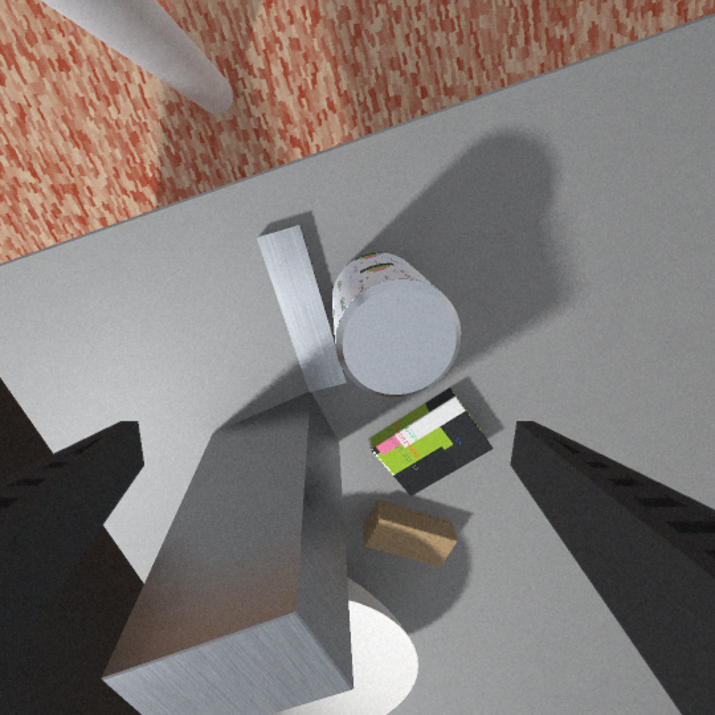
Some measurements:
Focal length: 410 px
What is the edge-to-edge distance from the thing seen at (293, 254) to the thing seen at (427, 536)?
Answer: 144 mm
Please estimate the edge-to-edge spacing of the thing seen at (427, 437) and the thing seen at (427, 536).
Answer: 29 mm
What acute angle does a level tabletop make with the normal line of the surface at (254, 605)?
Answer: 0°
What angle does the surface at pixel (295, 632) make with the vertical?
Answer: 90°
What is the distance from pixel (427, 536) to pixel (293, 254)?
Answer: 300 mm
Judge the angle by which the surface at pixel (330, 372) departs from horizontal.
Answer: 0°
